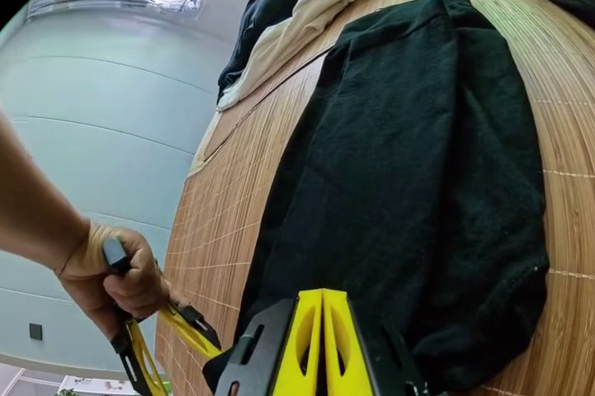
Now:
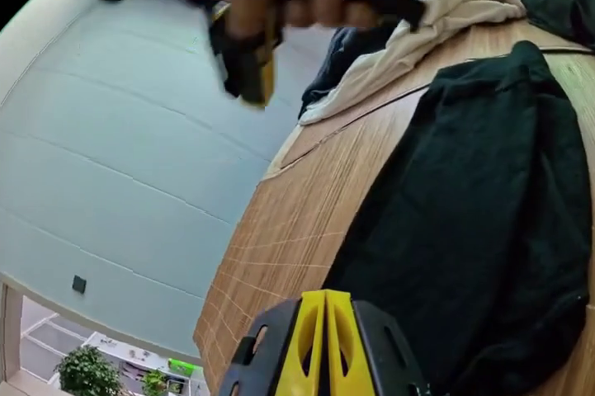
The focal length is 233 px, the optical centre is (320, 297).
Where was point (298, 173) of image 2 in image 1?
[218, 164]
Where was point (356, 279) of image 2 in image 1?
[276, 274]
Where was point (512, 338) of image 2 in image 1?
[457, 323]
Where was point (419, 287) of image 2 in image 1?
[338, 276]
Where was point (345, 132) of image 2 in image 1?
[258, 110]
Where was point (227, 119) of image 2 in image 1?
[145, 121]
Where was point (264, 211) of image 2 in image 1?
[193, 210]
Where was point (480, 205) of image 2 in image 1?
[396, 164]
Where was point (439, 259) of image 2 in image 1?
[355, 238]
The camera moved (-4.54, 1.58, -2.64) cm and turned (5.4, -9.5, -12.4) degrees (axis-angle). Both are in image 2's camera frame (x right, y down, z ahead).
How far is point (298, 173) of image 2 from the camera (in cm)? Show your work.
Same point in image 1: (218, 164)
Lens distortion: too large to triangulate
Estimated depth ~ 73.8 cm
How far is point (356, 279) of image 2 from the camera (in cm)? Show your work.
Same point in image 1: (276, 274)
Lens distortion: small
Corrected for the turn = (276, 274) rotated by (-5.4, 9.5, 12.4) degrees = (318, 292)
Disparity in x = 318 - 356 = -38 px
Pixels from centre = 318 - 320 = -2 px
Depth = (focal length * move right - pixels from centre * move ahead) / disparity = (233 * (-4.54) - (-2) * (-2.64)) / (-38) = (-1057.82 - 5.28) / (-38) = -1063.1 / (-38) = 28.0 cm
